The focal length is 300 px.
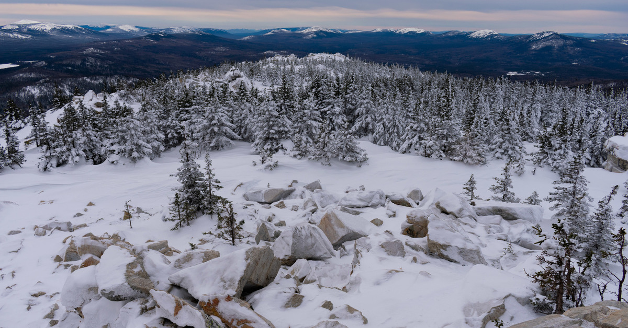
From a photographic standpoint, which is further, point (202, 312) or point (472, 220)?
point (472, 220)

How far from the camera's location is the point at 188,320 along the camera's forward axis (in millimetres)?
5887

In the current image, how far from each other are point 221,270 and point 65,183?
861 inches

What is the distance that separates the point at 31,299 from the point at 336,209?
412 inches

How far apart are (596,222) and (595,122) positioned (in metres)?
56.7

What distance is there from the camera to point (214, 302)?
6.27 metres

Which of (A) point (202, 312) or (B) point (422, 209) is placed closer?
(A) point (202, 312)

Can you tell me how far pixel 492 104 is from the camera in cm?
6419

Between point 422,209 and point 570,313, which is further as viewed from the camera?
point 422,209

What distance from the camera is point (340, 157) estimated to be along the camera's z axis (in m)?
28.3

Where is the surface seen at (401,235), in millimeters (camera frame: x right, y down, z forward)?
(3535, 2881, 12086)

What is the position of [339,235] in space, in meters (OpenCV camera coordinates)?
(0.95, 2.68, 11.23)

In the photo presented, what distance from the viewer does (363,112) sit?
1773 inches

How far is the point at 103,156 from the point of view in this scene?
33.5 meters

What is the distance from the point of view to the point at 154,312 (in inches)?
253

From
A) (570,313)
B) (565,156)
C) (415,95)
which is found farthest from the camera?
(415,95)

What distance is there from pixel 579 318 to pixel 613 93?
3727 inches

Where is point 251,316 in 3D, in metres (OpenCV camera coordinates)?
(-1.25, 3.09, 6.04)

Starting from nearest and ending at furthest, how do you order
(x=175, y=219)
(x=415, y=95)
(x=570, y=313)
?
(x=570, y=313) < (x=175, y=219) < (x=415, y=95)

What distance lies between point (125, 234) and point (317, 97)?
3491 cm

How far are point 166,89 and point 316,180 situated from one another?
46.7m

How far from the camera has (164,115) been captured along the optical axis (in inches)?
1617

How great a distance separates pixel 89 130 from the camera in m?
34.2
